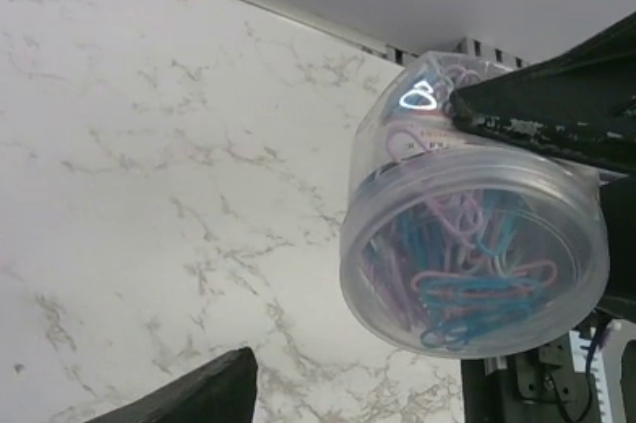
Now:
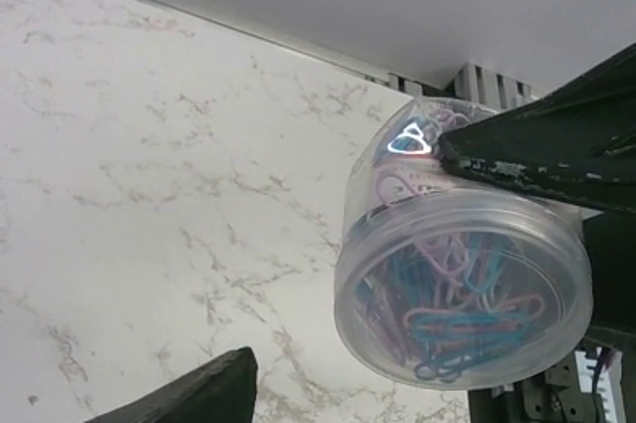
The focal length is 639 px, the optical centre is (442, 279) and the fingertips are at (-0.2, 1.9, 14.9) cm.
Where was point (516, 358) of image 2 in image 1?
[525, 328]
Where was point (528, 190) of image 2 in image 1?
[544, 150]
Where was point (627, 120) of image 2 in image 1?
out of view
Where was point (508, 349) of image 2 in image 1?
[518, 317]
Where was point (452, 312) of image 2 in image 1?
[462, 276]
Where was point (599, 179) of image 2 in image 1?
[620, 138]
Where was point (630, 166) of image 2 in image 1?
out of view
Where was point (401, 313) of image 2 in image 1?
[409, 277]
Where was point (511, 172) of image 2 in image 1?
[527, 131]
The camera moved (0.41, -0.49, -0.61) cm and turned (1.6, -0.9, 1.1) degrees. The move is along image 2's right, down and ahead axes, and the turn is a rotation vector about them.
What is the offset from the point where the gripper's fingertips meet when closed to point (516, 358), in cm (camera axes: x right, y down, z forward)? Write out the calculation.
In image 1: (525, 328)
Lens distortion: small
Without the rotation = (525, 328) rotated by (-1.6, 0.9, -1.1) degrees = (537, 344)
Shift in x = 537 − 516 = 21 px
Pixels from centre = 537 − 442 = 95 px
Depth = (focal length × move right − pixels from centre × move ahead) ÷ shift = (639 × 0.41 − 95 × (-0.61)) ÷ 21 = (261.99 − (-57.95)) ÷ 21 = 319.94 ÷ 21 = 15.2 cm
Right of the camera = (x − centre x) × depth ÷ focal length = (516 − 442) × 15.2 ÷ 639 = 1.8 cm
Down from the camera = (y − centre y) × depth ÷ focal length = (358 − 279) × 15.2 ÷ 639 = 1.9 cm
From the fingertips = (right, down, depth) − fingertips = (1.8, 1.9, 15.2) − (-0.2, 1.9, 14.9) = (2.0, 0.0, 0.3) cm
If I closed now, would that point be between the fingertips? yes
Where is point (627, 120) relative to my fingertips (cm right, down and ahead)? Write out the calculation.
In image 1: out of view, so can't triangulate
Depth ≈ 15.5 cm
Right of the camera = (x − centre x) × depth ÷ focal length = (627 − 442) × 15.5 ÷ 639 = 4.5 cm
Down from the camera = (y − centre y) × depth ÷ focal length = (120 − 279) × 15.5 ÷ 639 = -3.9 cm
From the fingertips = (right, down, depth) − fingertips = (4.5, -3.9, 15.5) − (-0.2, 1.9, 14.9) = (4.7, -5.8, 0.6) cm
If I closed now, would that point be between the fingertips? no
